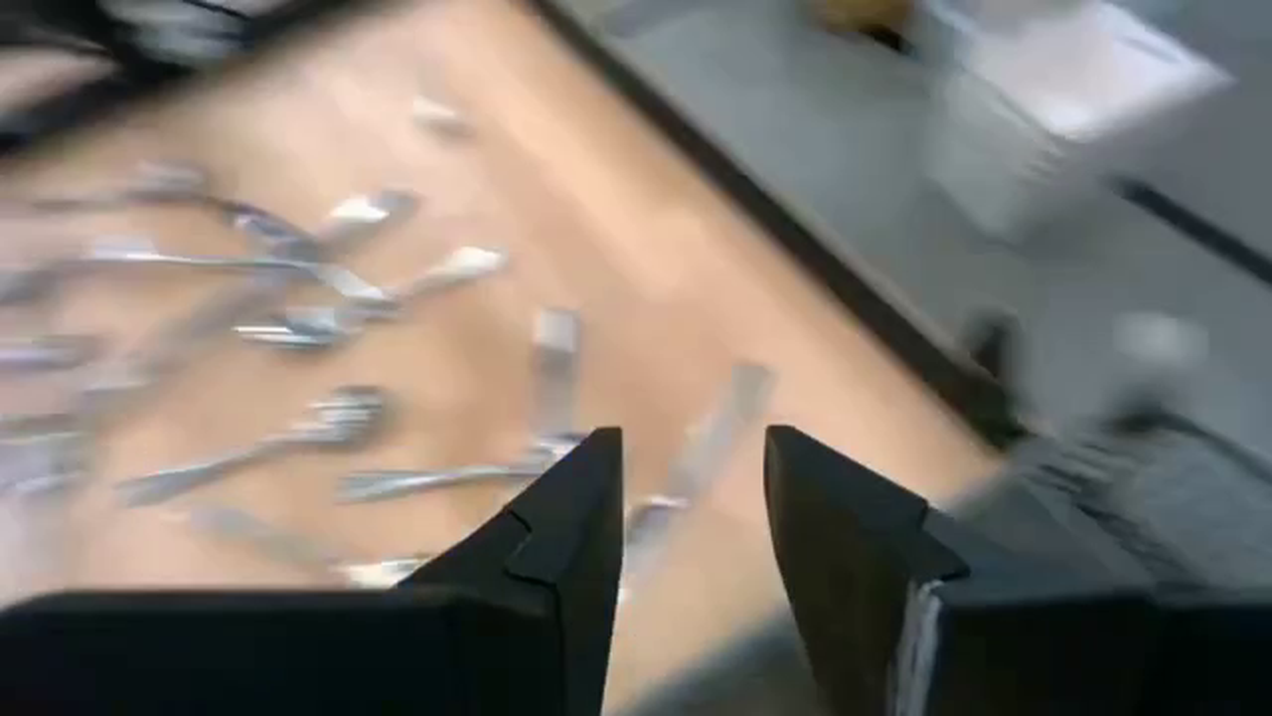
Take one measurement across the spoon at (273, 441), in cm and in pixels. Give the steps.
Real size ≈ 18.5 cm
Edges: (121, 493), (385, 404)
Size in pixels = √((385 − 121)² + (493 − 404)²) = 279 px
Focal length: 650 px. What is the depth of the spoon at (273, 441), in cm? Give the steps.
Distance = focal length × real size / size in pixels = 650 × 18.5 / 279 = 43.1 cm
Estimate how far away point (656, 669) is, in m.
0.348
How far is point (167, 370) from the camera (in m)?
0.482
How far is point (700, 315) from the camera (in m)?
0.462
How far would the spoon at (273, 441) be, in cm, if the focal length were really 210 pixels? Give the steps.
Distance = focal length × real size / size in pixels = 210 × 18.5 / 279 = 13.9 cm
